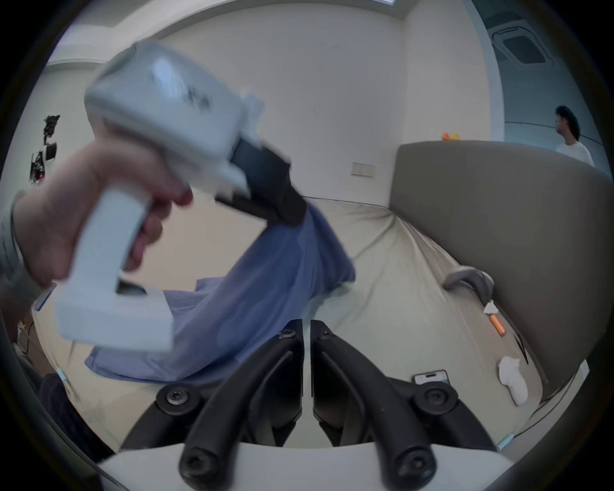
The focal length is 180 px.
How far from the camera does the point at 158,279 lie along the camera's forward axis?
38.1cm

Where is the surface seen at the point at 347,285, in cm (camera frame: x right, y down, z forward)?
(10.1, 10.0, 44.0)

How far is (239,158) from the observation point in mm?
114

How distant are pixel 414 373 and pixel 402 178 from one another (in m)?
1.170

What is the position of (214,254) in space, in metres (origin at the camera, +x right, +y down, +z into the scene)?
(-0.292, 0.028, 0.522)

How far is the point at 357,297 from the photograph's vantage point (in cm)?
40.3

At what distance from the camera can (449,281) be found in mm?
417

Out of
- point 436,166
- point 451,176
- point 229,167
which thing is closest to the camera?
point 229,167

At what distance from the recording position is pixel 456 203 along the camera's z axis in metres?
0.561

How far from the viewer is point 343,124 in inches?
42.91

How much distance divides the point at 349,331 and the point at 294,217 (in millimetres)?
245

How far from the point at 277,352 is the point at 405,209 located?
46.83 inches

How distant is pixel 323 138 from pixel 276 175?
4.065ft

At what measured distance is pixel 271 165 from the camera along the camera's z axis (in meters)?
0.135

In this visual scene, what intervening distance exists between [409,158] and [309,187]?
0.740 m

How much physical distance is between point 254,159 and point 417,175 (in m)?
1.063

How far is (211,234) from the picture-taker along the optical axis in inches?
25.57

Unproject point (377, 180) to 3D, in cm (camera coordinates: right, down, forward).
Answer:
(53.7, -49.6, 126.1)

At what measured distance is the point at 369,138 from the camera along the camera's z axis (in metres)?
1.121

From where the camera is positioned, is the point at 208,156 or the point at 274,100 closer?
the point at 208,156

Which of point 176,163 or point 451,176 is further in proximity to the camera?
point 451,176

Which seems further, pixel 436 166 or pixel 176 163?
pixel 436 166

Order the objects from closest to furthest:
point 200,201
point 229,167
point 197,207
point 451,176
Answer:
point 229,167 → point 451,176 → point 197,207 → point 200,201
